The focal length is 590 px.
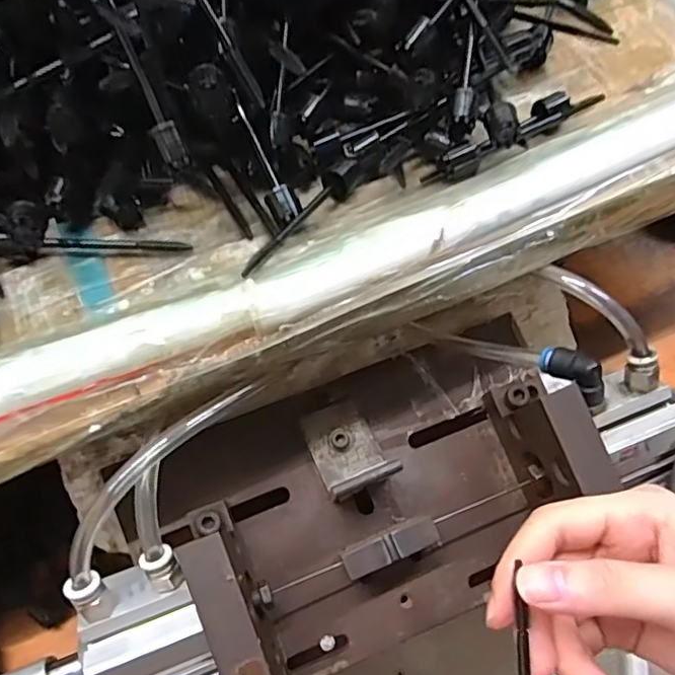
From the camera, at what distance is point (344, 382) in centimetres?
34.0

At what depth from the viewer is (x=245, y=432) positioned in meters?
0.424

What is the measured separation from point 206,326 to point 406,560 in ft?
0.542

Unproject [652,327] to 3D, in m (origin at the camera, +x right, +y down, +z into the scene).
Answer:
(0.226, -0.004, 0.421)

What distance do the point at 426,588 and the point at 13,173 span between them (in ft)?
0.926

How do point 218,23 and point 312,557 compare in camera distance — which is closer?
point 218,23

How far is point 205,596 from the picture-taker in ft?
0.765

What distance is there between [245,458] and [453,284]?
21.7 centimetres

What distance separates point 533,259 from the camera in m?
0.288

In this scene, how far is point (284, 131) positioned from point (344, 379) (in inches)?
5.07

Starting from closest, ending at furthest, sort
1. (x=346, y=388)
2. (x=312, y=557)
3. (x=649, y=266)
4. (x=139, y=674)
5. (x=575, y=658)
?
(x=575, y=658)
(x=139, y=674)
(x=312, y=557)
(x=346, y=388)
(x=649, y=266)

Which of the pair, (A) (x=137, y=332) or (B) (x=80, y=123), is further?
(B) (x=80, y=123)

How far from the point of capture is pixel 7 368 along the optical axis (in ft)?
0.800

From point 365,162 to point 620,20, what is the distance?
188 millimetres

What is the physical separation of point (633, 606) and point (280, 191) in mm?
226

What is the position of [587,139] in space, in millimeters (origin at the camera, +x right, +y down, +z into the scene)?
(122, -92, 303)

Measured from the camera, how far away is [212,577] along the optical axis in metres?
0.235

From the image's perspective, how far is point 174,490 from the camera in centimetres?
39.8

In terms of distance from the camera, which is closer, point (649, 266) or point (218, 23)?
point (218, 23)

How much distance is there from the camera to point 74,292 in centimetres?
28.4

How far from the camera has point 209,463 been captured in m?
0.412

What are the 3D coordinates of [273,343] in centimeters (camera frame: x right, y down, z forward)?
(-2.7, 0.5, 25.9)

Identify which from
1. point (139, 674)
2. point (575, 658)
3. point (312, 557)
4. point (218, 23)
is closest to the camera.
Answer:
point (575, 658)
